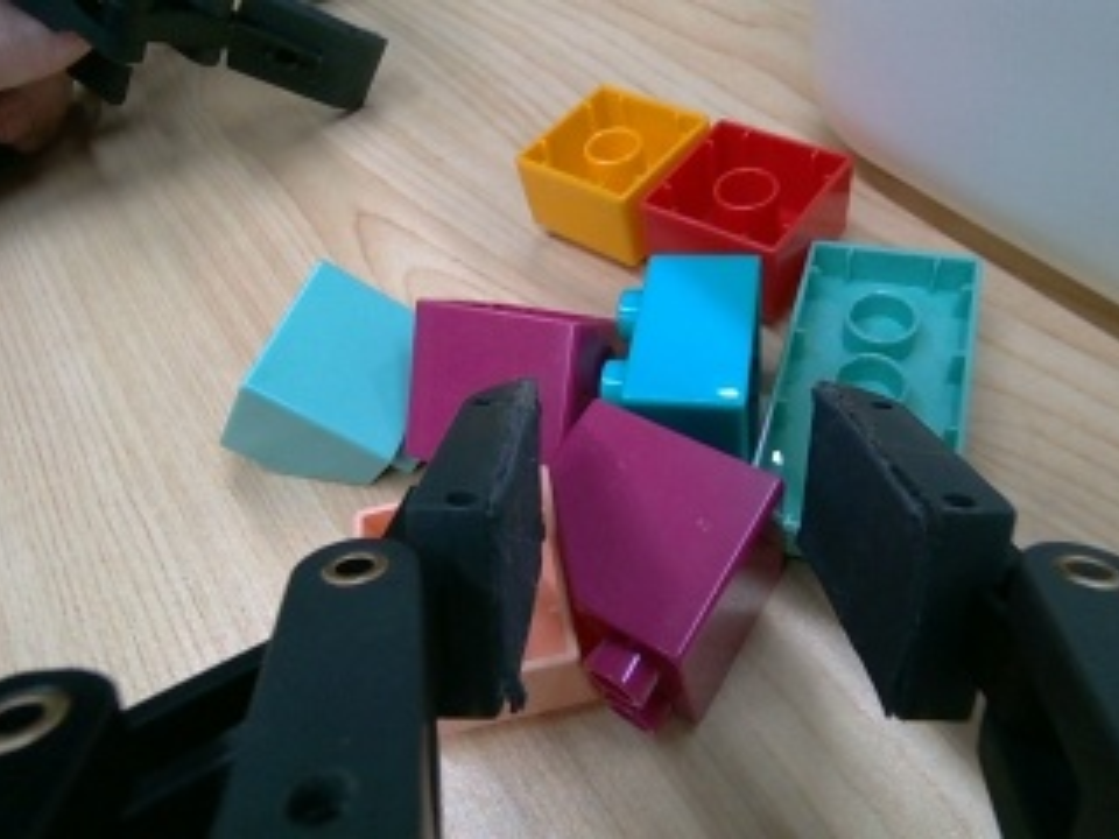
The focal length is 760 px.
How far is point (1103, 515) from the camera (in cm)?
12.4
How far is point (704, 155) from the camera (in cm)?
16.2
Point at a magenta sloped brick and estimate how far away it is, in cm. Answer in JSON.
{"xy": [655, 547], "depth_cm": 10.0}
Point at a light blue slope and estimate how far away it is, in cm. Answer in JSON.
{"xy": [326, 372], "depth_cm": 13.8}
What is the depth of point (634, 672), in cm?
9.6
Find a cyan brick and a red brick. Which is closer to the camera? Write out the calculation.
Cyan brick: pixel (687, 351), depth: about 11.9 cm
Red brick: pixel (746, 194), depth: about 15.7 cm
Comparison: 11.9 < 15.7
Answer: cyan brick
